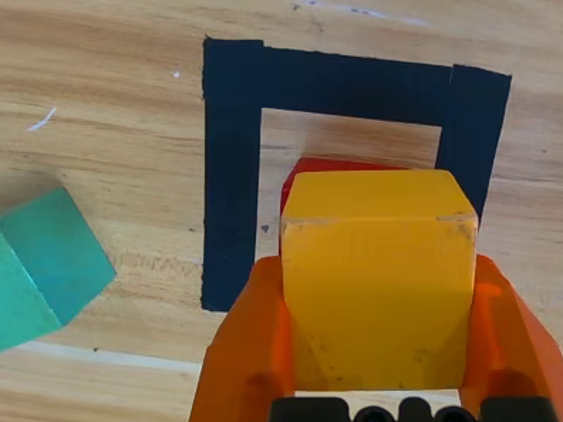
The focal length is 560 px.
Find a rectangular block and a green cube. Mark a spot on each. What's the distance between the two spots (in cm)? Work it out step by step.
Rectangular block: at (377, 243), depth ~ 11.7 cm
Green cube: at (7, 282), depth ~ 17.7 cm
Gap across the image ~ 11.6 cm
Depth gap = 17.7 - 11.7 = 6.0 cm
Straight-line distance = sqrt(gap across the image**2 + depth gap**2) = sqrt(11.6**2 + 6.0**2) = 13.1 cm
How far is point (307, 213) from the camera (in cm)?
11.8
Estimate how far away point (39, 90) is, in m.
0.19
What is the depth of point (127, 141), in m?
0.20
